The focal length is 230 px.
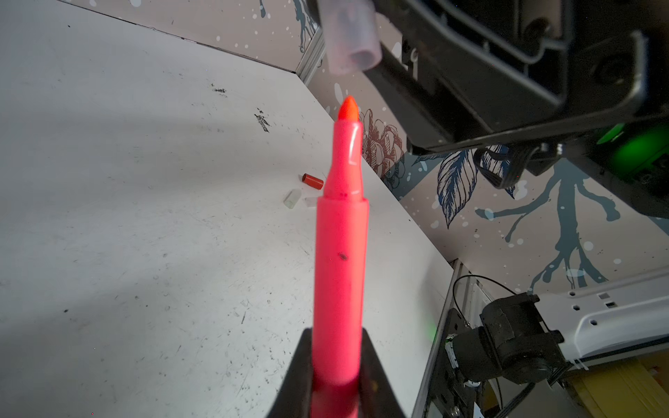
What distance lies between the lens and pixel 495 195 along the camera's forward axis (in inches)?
22.44

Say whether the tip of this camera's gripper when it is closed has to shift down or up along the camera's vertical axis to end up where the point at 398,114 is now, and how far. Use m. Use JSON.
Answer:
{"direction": "up", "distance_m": 0.087}

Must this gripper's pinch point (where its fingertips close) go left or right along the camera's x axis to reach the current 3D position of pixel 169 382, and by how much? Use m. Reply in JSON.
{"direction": "left", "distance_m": 0.125}

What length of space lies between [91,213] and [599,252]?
82.8 centimetres

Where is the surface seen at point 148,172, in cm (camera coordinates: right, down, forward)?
(-21.0, -3.3, 26.8)

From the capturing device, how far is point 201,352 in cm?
20.2

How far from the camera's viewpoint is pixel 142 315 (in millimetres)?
194

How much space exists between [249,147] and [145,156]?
151 mm

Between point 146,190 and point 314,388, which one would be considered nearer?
point 314,388

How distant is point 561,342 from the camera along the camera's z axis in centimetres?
27.6

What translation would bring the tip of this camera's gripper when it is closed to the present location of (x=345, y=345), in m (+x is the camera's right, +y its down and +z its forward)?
(0.004, -0.016, -0.031)

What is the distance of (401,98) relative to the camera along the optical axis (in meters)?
0.091

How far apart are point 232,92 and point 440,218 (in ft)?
1.930

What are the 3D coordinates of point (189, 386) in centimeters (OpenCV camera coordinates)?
(-11.4, 13.5, 18.6)

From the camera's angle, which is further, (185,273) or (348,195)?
(185,273)

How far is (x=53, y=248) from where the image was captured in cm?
18.5

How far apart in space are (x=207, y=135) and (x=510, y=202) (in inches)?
25.48

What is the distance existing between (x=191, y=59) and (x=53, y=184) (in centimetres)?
34.0

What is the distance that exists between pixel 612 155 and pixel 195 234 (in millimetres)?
356

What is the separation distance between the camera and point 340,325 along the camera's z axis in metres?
0.062

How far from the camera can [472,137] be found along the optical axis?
0.100 metres

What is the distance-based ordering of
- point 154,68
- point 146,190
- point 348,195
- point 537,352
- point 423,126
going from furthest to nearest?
1. point 154,68
2. point 537,352
3. point 146,190
4. point 423,126
5. point 348,195

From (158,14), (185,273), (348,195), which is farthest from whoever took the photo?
(158,14)

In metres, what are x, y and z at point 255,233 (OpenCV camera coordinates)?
(-0.101, 0.036, 0.307)

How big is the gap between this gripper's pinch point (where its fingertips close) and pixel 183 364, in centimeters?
17.0

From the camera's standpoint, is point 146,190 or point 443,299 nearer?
point 146,190

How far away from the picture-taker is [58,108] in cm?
24.9
